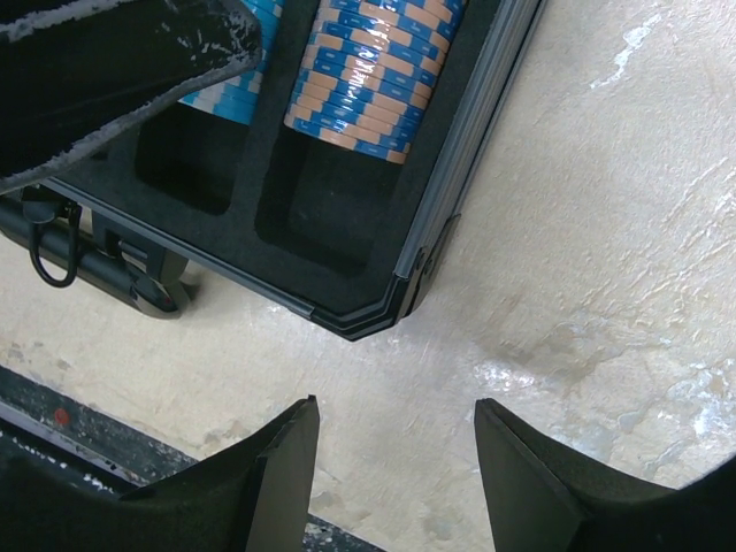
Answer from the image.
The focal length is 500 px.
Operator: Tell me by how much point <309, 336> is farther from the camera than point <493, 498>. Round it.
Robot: About 12 centimetres further away.
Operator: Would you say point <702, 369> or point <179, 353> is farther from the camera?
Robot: The farther one is point <179, 353>.
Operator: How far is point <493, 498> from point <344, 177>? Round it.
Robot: About 12 centimetres apart.
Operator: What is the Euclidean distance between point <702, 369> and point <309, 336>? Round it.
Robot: approx 16 centimetres
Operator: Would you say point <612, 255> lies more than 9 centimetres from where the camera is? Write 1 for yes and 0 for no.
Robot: 1
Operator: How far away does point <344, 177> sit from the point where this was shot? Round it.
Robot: Depth: 18 centimetres.
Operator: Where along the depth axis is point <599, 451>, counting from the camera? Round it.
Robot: Somewhere near 19 centimetres.
